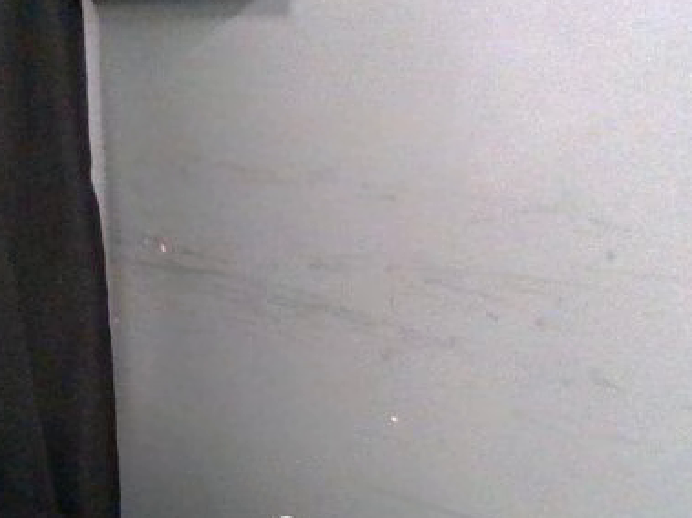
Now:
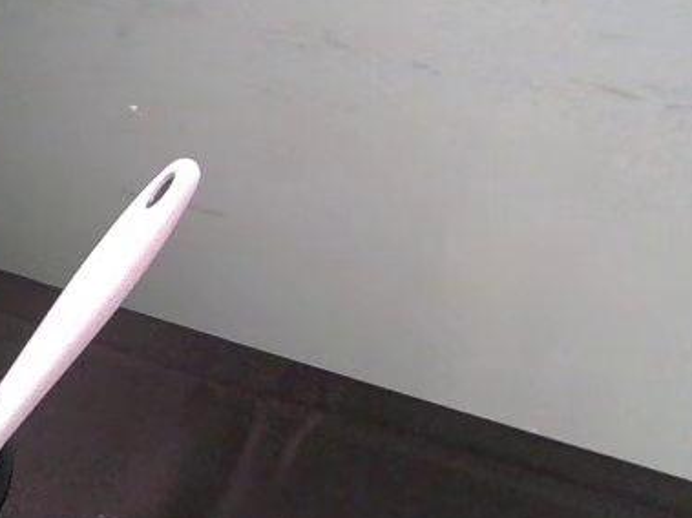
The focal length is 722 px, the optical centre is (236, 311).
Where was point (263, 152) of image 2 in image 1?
[526, 472]
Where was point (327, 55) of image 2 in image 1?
[594, 392]
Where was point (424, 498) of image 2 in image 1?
out of view
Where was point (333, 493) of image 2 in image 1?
out of view
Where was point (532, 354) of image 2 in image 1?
out of view
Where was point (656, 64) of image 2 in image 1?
out of view
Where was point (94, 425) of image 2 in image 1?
out of view
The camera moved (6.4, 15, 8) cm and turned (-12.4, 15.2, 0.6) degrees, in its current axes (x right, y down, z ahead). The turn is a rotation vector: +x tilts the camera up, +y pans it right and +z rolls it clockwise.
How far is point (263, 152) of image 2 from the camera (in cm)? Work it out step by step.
Match in image 1: (526, 472)
Lens distortion: small
With the camera's turn undone = (526, 472) rotated by (12.4, -15.2, -0.6) degrees = (317, 305)
Parallax in y = 305 - 152 = 153 px
Pixels from centre = 305 - 311 = -6 px
Depth = (focal length * move down - pixels from centre * move ahead) / parallax = (722 * 15 - (-6) * 8) / 153 = (10830 - (-48)) / 153 = 10878 / 153 = 71.1 cm
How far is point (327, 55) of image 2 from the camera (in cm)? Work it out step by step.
Match in image 1: (594, 392)
Lens distortion: small
With the camera's turn undone = (594, 392) rotated by (12.4, -15.2, -0.6) degrees = (378, 232)
Parallax in y = 232 - 55 = 177 px
Pixels from centre = 232 - 311 = -79 px
Depth = (focal length * move down - pixels from centre * move ahead) / parallax = (722 * 15 - (-79) * 8) / 177 = (10830 - (-632)) / 177 = 11462 / 177 = 64.8 cm
